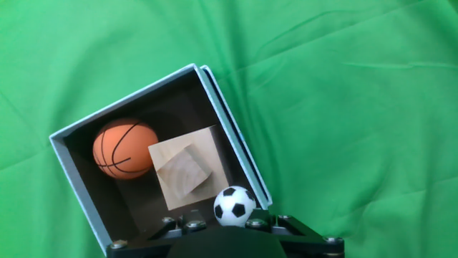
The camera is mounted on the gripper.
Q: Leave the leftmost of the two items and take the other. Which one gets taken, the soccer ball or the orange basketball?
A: the soccer ball
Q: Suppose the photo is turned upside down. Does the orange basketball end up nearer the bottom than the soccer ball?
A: yes
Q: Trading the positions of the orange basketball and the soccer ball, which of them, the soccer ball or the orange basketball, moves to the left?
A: the soccer ball
